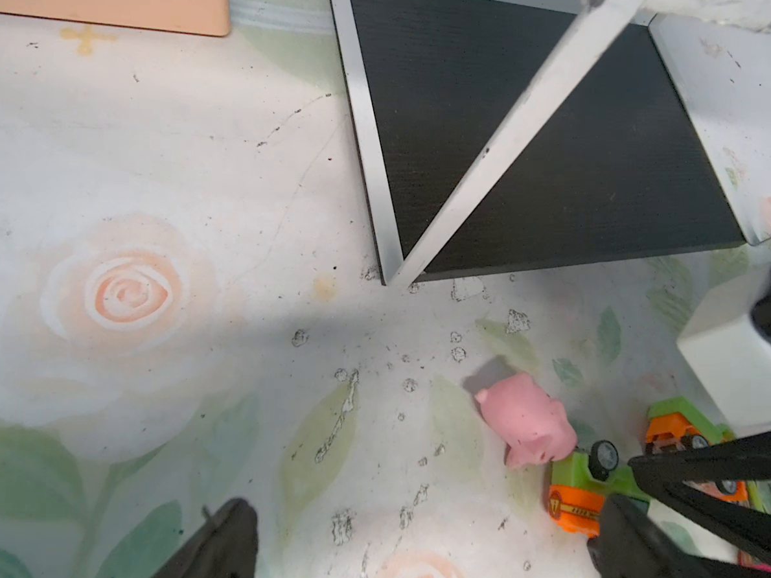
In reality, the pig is 0.034 meters wide.
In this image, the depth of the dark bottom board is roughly 0.292 meters.
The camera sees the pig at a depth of 0.209 meters.
